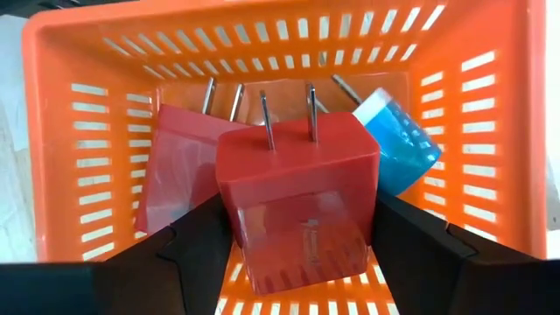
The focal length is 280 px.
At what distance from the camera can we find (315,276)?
98mm

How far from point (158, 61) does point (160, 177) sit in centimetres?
4.8

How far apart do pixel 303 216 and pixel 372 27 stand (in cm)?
6.8

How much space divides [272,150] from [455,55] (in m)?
0.073

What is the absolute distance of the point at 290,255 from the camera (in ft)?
0.306

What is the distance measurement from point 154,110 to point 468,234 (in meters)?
0.137

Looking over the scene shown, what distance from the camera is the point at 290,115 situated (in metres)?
0.138

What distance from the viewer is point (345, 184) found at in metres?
0.081

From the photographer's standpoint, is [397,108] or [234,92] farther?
[234,92]

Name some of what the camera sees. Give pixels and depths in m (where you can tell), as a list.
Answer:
- orange tray (263, 27): 0.095 m
- prongs (267, 118)
- red plug block (297, 201): 0.083 m
- blue block (398, 144): 0.104 m

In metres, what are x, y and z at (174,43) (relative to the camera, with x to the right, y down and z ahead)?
(-0.038, -0.041, 0.103)

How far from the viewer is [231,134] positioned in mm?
93

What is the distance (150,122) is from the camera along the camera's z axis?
0.140 m

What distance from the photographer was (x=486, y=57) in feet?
0.284

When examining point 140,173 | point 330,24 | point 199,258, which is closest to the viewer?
point 199,258

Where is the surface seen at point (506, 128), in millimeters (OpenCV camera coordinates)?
(67, -8, 83)

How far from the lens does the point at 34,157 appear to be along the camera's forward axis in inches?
3.64

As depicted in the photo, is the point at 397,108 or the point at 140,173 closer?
the point at 397,108
